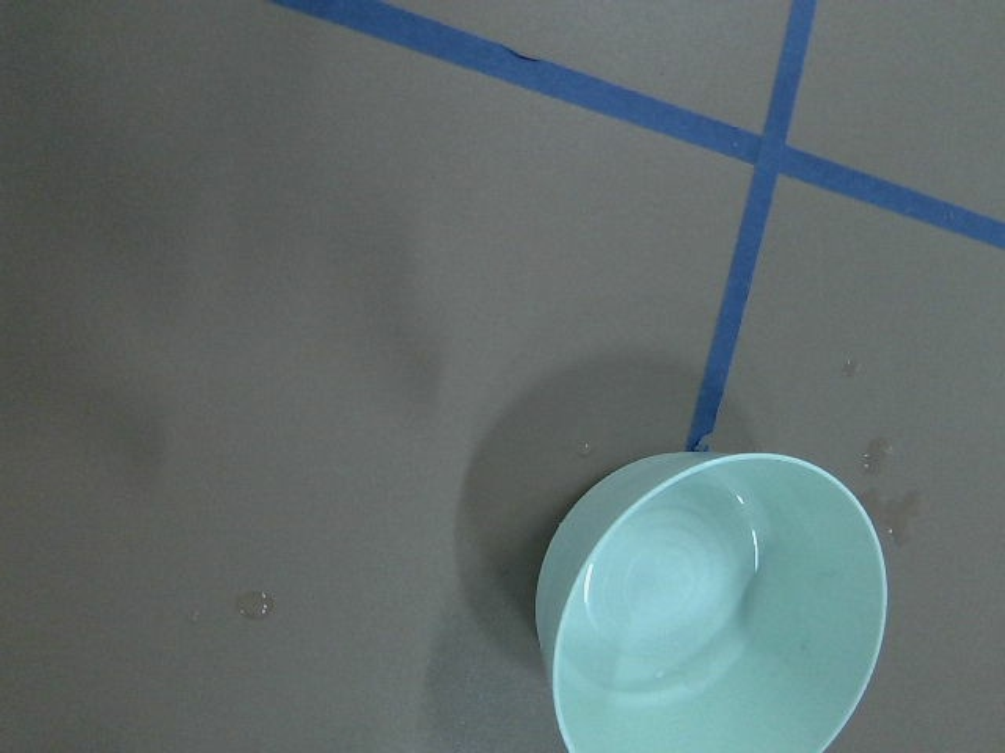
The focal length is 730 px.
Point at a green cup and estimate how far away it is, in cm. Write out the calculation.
Pixel: (713, 584)
Edges: (537, 603), (884, 603)
Size in the image = 884 - 537 = 347 px
Real size ≈ 11.5 cm
Depth = focal length · real size / size in the image = 730 · 11.5 / 347 = 24.2 cm
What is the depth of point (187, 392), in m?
0.206
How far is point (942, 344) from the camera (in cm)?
28.6
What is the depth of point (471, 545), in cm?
23.9
